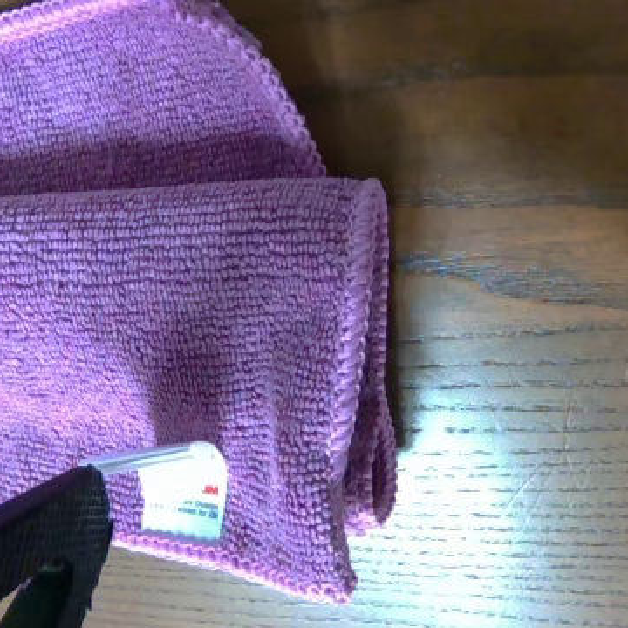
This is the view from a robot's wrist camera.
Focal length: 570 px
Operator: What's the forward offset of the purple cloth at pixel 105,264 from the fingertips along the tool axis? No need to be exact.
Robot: 3 cm.
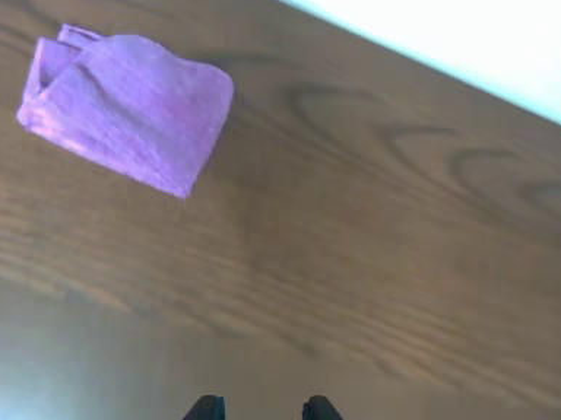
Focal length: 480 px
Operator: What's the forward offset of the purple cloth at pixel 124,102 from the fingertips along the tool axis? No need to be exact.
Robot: 34 cm.
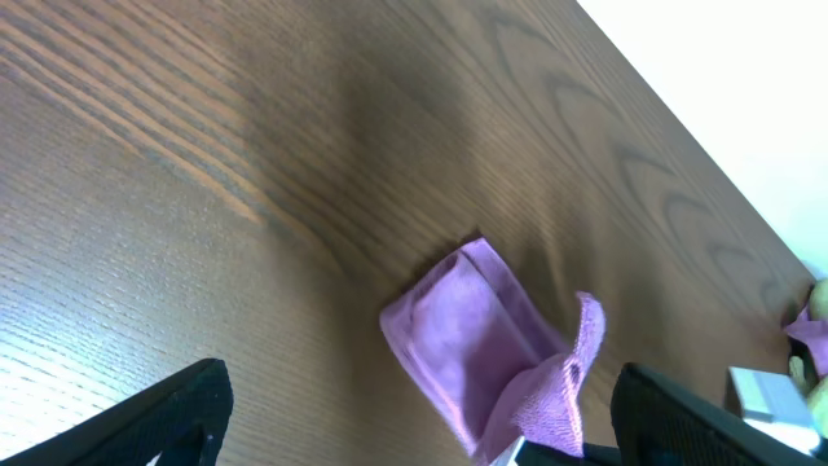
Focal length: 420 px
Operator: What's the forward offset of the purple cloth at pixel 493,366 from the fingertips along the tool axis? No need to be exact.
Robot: 18 cm.
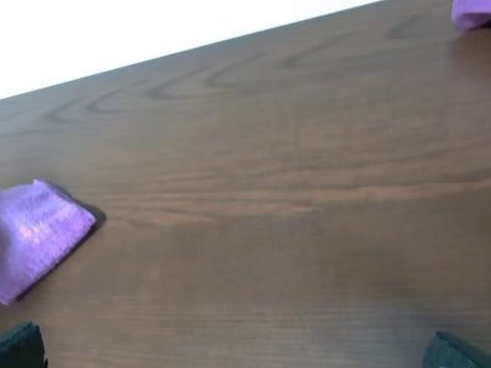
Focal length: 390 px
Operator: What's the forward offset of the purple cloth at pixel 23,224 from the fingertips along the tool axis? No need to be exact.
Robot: 30 cm.
